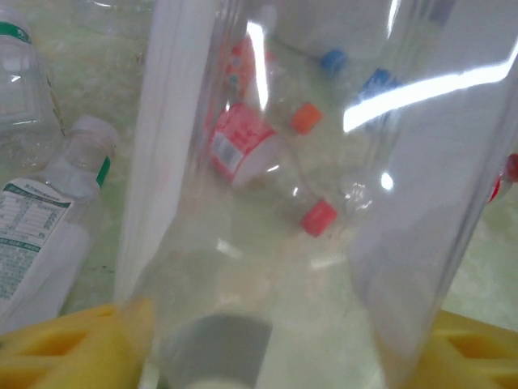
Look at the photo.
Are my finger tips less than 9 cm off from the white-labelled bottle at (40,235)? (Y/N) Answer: N
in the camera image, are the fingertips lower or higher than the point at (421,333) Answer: higher
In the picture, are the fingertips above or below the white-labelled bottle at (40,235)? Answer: below
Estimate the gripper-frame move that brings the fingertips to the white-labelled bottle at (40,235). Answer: 13.5 cm to the left / 4.2 cm down / 8.3 cm forward
